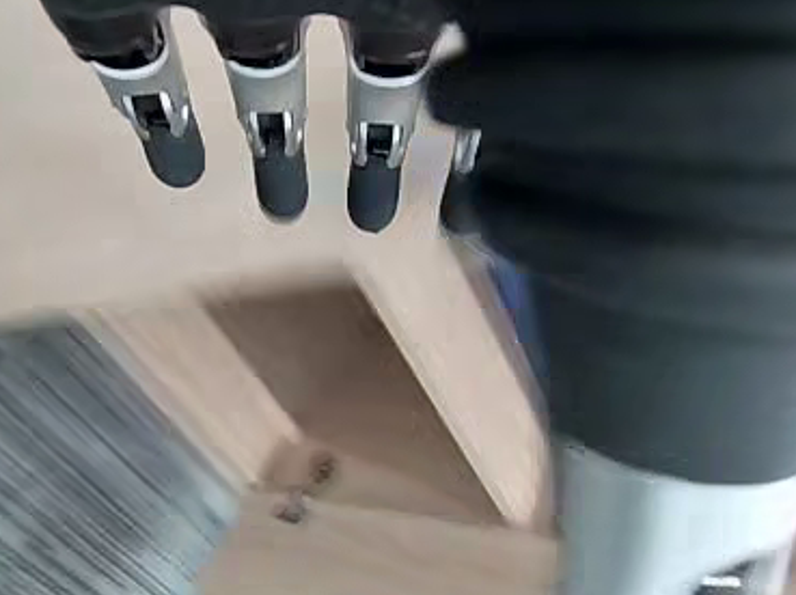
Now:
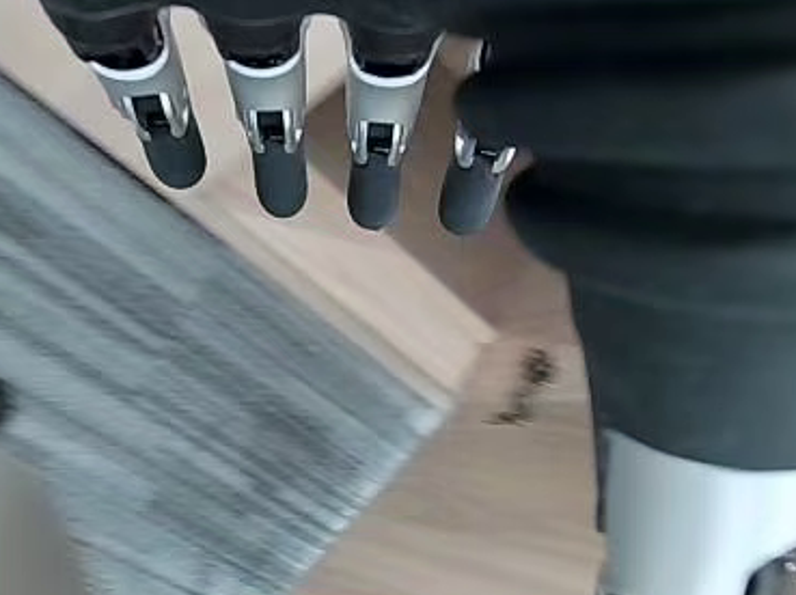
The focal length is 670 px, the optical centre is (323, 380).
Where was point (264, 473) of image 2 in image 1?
[47, 531]
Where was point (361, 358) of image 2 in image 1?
[172, 435]
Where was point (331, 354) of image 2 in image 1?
[143, 426]
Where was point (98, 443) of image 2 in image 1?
out of view
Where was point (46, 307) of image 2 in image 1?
out of view
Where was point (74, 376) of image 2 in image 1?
out of view
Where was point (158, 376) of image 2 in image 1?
out of view
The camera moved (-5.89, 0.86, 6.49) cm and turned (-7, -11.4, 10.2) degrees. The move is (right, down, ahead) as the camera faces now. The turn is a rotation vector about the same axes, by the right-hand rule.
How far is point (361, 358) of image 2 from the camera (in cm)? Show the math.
In image 1: (172, 435)
Lens distortion: small
With the camera's turn undone = (172, 435) rotated by (7, 11.4, -10.2) degrees = (312, 366)
Shift in x = 312 - 361 = -49 px
Pixels from centre = 312 - 323 = -11 px
Depth = (focal length · move right - pixels from centre · move ahead) / shift = (670 · (-5.89) - (-11) · 6.49) / (-49) = (-3946.3 - (-71.39)) / (-49) = -3874.91 / (-49) = 79.1 cm
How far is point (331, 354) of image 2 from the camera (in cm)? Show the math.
In image 1: (143, 426)
Lens distortion: small
With the camera's turn undone = (143, 426) rotated by (7, 11.4, -10.2) degrees = (284, 363)
Shift in x = 284 - 331 = -47 px
Pixels from centre = 284 - 323 = -39 px
Depth = (focal length · move right - pixels from centre · move ahead) / shift = (670 · (-5.89) - (-39) · 6.49) / (-47) = (-3946.3 - (-253.11)) / (-47) = -3693.19 / (-47) = 78.6 cm
